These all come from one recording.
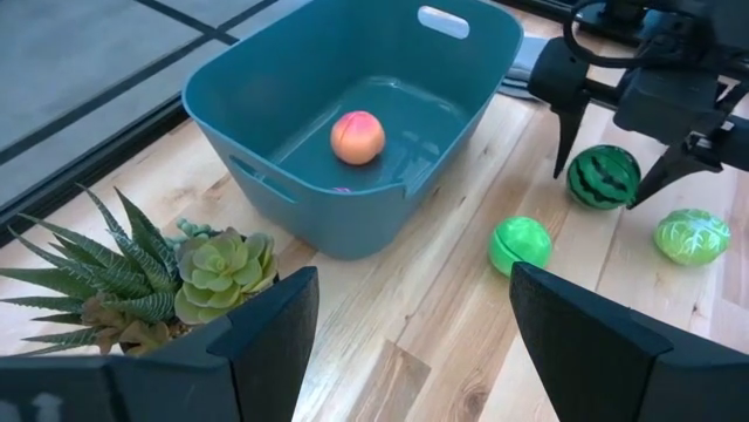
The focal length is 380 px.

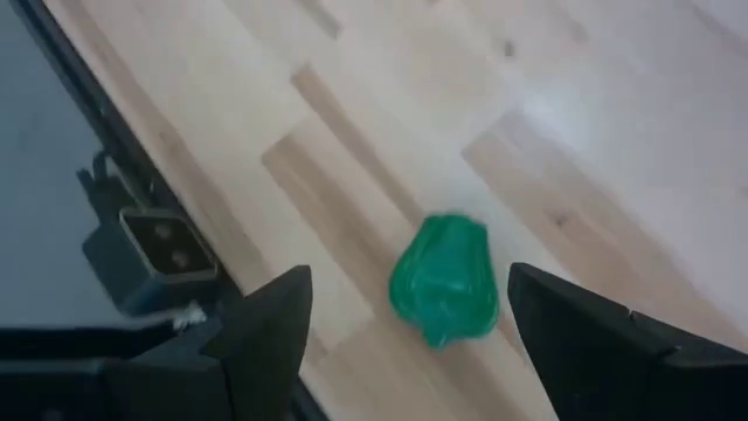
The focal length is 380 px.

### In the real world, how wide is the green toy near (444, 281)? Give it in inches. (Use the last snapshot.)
Around 1.7 in across.

